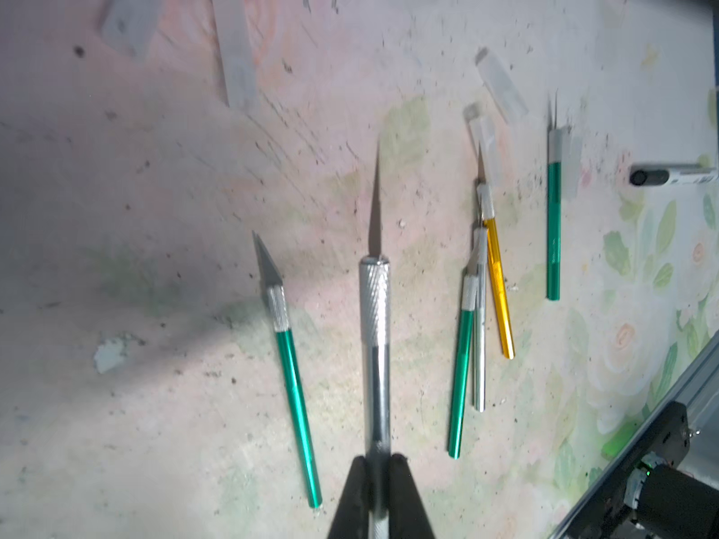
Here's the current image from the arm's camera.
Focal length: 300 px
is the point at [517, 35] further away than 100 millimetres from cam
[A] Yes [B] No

A

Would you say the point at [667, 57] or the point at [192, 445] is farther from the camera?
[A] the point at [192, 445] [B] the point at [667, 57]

B

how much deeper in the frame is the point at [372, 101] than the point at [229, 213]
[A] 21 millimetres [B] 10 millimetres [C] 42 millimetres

A

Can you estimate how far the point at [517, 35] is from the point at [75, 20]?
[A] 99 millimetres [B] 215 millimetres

B

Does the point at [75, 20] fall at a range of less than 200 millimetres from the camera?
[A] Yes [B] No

A

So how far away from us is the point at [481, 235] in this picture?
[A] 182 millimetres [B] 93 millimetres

A

